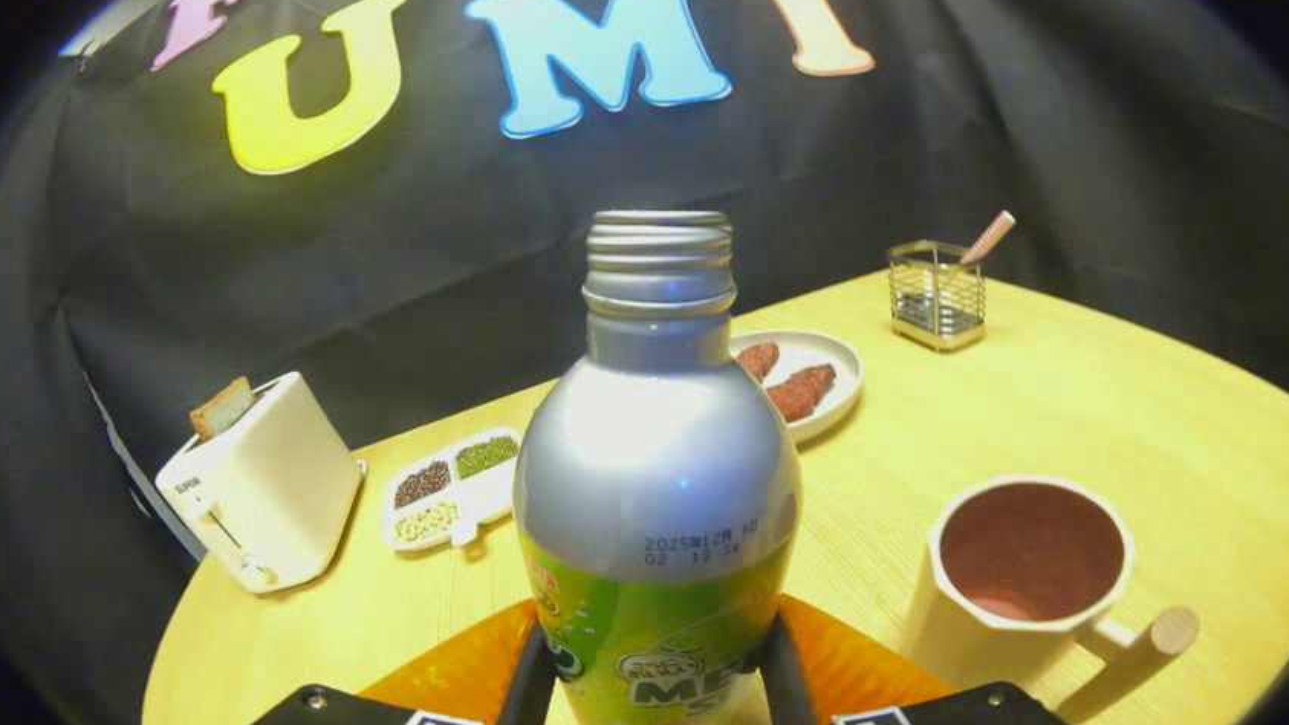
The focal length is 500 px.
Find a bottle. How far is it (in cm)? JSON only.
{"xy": [658, 491], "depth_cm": 8.2}
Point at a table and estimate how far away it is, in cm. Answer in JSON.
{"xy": [1089, 401], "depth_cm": 33.1}
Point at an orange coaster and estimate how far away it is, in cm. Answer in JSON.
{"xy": [853, 669], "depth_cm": 9.3}
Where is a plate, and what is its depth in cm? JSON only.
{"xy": [846, 389], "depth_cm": 42.5}
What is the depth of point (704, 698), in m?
0.11
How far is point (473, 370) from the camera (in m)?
0.64
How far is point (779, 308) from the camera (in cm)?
67.9
